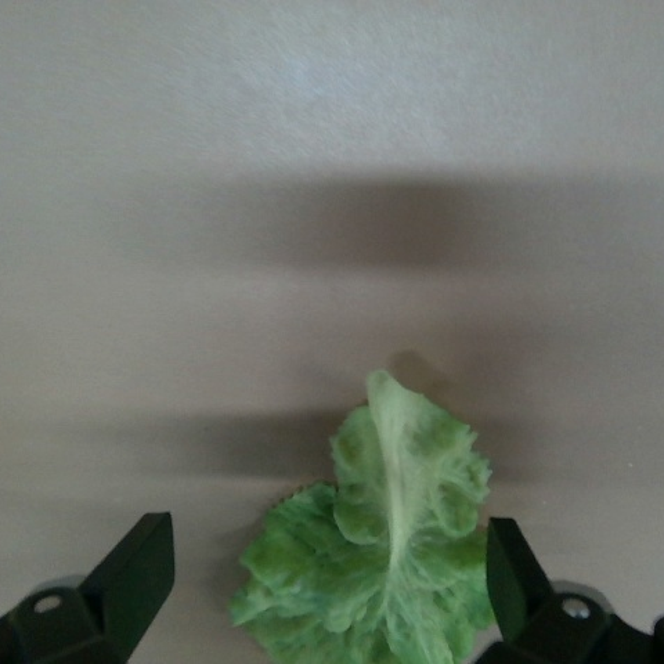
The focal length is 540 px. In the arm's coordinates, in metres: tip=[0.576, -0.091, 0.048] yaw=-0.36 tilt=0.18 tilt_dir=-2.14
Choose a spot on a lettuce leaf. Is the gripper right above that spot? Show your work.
Lettuce leaf: pixel (386, 552)
Spot straight below the gripper: (345, 455)
Offset right in the picture ~ 0.017 m
Offset up in the picture ~ -0.039 m
Picture right, in the arm's axes = (cos(yaw), sin(yaw)) = (cos(-0.36), sin(-0.36)) = (0.936, -0.352)
Picture up, in the arm's axes = (-sin(yaw), cos(yaw)) = (0.352, 0.936)
Move = offset right * picture right + offset up * picture up = 0.017 * (0.936, -0.352) + (-0.039) * (0.352, 0.936) = (0.002, -0.042) m
Target = tip + move = (0.576, -0.091) + (0.002, -0.042) = (0.578, -0.133) m
Length of the move = sqrt(0.002**2 + (-0.042)**2) = 0.042 m
Lined up (within 0.02 m)? 0.042 >= 0.02, so no
